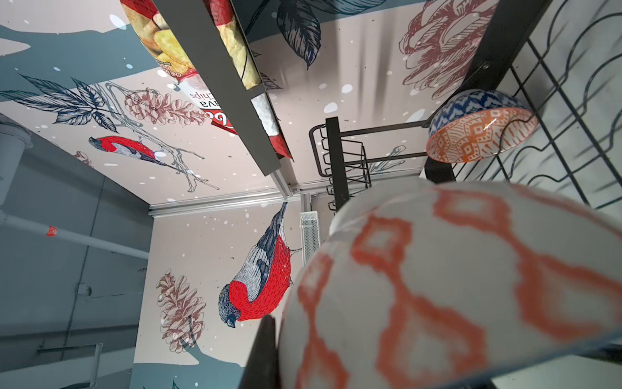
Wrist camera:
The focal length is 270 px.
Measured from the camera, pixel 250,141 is 15.0 in away.
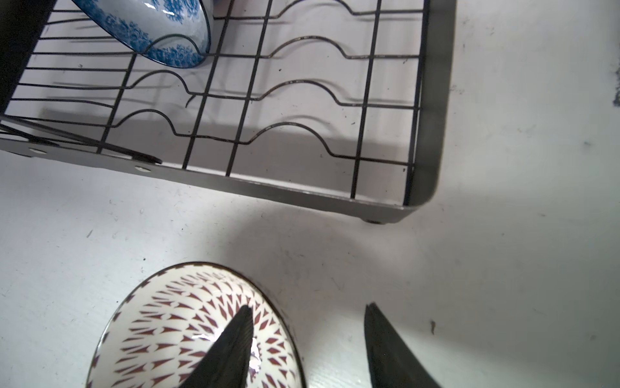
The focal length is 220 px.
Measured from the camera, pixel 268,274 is 6.4 in away.
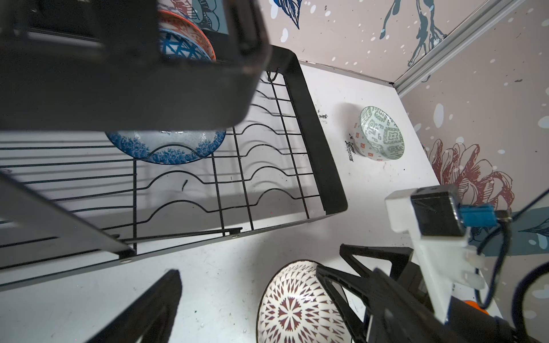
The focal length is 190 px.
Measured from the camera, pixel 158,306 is 3.1 in away.
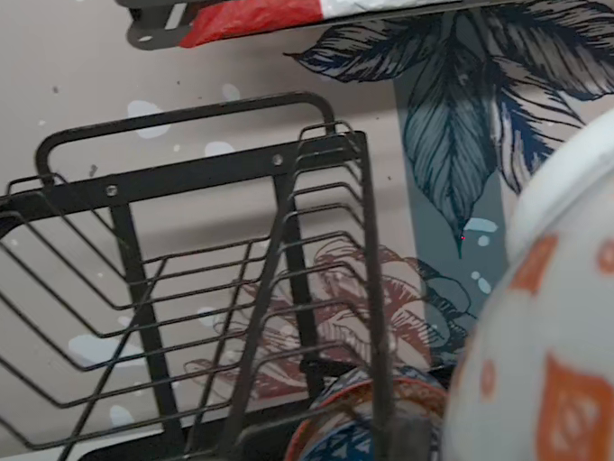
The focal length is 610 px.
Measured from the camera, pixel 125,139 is 21.8 in away.
